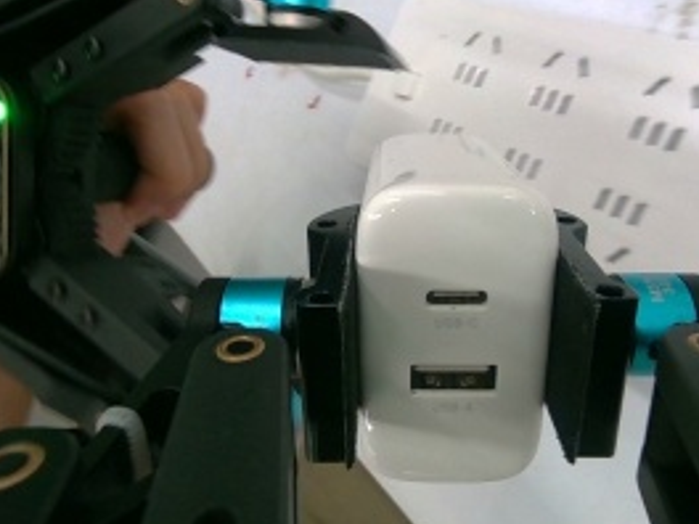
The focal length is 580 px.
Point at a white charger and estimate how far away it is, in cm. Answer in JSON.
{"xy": [456, 226], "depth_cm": 8.6}
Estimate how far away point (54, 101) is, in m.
0.145
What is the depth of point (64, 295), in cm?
14.7
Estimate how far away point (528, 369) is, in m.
0.092
